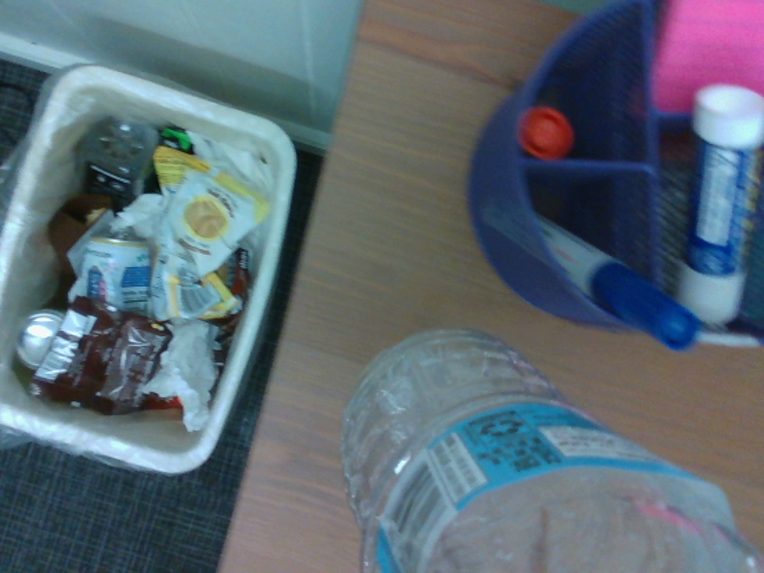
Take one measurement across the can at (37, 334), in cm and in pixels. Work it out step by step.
Real size ≈ 5.1 cm
Edge pixels: (23, 363), (50, 308)
Apparent size = √((50 − 23)² + (363 − 308)²) = 61 px
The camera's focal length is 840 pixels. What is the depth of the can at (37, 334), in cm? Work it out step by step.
Depth = focal length × real size / apparent size = 840 × 5.1 / 61 = 70.2 cm
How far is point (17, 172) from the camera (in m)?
0.766
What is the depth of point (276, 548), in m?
0.362
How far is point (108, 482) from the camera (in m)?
1.049
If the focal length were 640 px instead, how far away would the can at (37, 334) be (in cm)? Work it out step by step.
Depth = focal length × real size / apparent size = 640 × 5.1 / 61 = 53.5 cm
